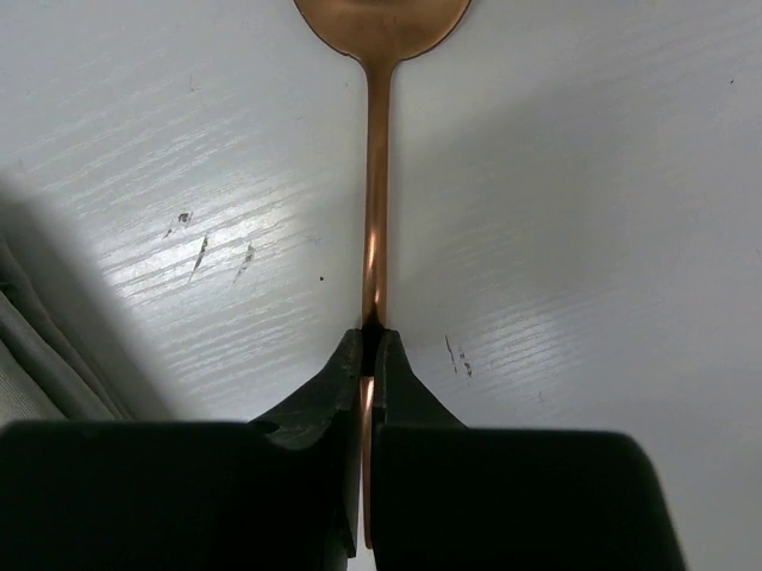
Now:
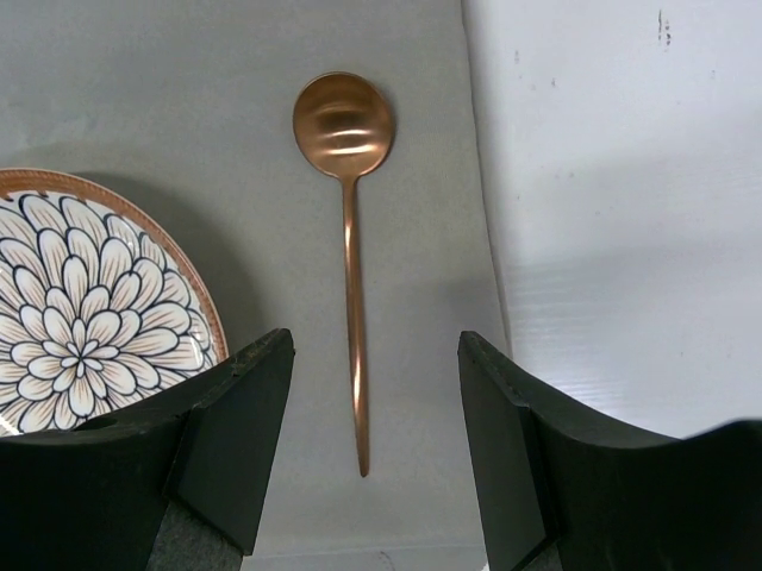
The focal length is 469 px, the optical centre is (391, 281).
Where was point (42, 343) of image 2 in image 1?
out of view
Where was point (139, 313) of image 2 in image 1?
out of view
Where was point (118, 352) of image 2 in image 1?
out of view
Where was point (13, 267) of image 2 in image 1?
out of view
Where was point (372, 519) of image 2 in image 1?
out of view
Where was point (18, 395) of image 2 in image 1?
out of view
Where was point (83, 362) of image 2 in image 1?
out of view
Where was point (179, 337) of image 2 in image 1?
out of view
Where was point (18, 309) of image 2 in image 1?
out of view
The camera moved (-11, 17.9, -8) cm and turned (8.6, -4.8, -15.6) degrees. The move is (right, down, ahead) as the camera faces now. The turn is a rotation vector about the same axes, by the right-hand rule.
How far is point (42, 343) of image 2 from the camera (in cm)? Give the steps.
Match in image 1: out of view, so can't triangulate
Depth by eye ≈ 26.5 cm
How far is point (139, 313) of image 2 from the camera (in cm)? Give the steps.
Match in image 1: out of view, so can't triangulate
Depth by eye ≈ 25.8 cm
